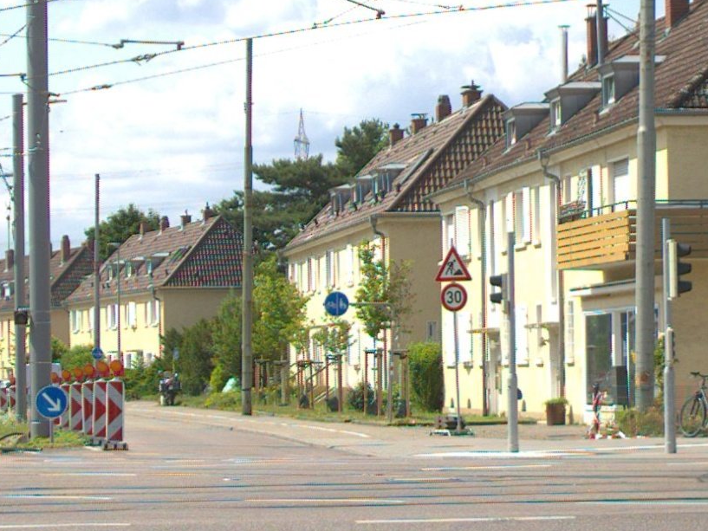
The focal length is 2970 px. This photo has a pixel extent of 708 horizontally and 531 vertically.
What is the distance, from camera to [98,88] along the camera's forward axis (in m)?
48.0

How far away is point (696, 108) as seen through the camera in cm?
5886

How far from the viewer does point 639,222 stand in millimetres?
59298

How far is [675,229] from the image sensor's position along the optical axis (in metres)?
54.1

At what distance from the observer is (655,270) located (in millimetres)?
62671

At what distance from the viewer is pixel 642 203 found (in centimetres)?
6458

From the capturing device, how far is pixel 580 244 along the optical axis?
70738mm

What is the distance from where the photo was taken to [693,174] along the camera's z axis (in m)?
59.2

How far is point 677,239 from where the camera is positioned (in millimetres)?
54079
